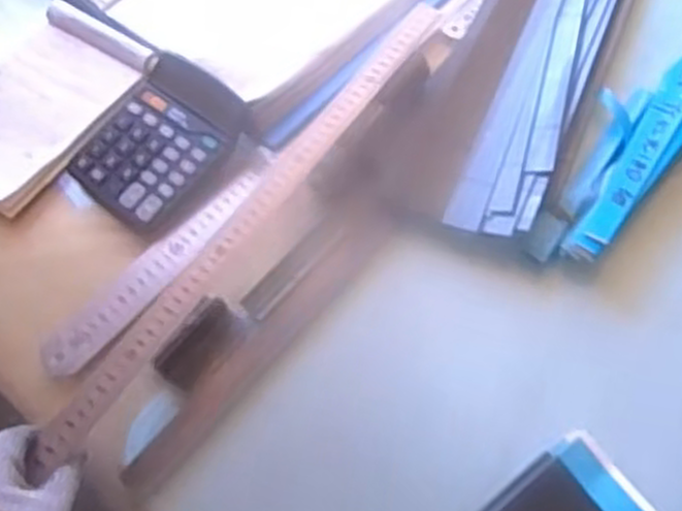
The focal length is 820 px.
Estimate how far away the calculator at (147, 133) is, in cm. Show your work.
Edges: (217, 80), (108, 213)
Physical span: about 15.3 cm
Span in pixels = sqrt((217 - 108)^2 + (213 - 80)^2) = 172 px
Distance from the camera = focal length * physical span / span in pixels = 820 * 15.3 / 172 = 72.9 cm
